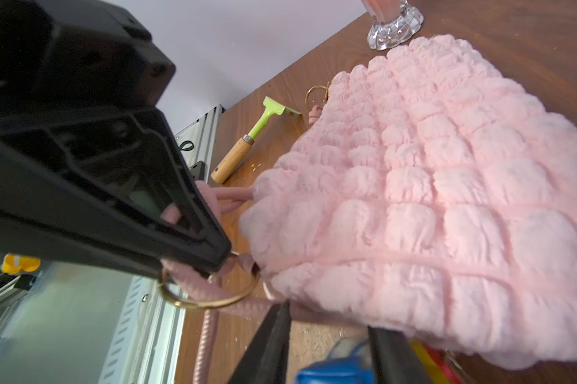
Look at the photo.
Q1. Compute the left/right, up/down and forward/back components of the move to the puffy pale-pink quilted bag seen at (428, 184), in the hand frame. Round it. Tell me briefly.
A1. Should be 5 cm right, 4 cm up and 3 cm forward.

